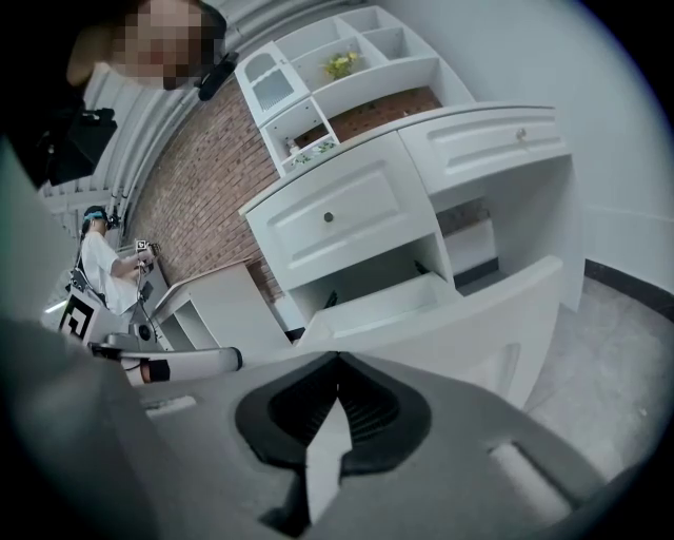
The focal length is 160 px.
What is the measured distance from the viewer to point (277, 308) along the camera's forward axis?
119.4 centimetres

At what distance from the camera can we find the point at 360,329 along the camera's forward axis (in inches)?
16.17

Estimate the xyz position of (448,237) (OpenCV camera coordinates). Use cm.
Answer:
(66.7, -19.4, 84.6)

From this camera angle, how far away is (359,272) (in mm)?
728

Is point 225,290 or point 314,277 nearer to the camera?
point 314,277

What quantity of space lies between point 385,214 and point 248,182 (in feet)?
3.735

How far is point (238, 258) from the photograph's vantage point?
115.6 cm

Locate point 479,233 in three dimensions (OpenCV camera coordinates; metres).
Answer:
(0.886, -0.227, 0.791)

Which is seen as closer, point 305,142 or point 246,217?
point 246,217

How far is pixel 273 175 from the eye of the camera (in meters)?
0.939

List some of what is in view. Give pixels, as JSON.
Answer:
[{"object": "panel", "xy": [464, 305]}]

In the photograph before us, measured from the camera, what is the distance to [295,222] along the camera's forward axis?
0.329 meters

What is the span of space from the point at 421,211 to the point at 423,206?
0.036ft

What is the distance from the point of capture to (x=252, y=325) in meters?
0.901

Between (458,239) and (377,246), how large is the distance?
33.64 inches

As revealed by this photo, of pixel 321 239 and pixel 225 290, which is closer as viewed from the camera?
pixel 321 239

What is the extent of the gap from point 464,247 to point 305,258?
995 mm

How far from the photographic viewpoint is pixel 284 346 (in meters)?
1.108
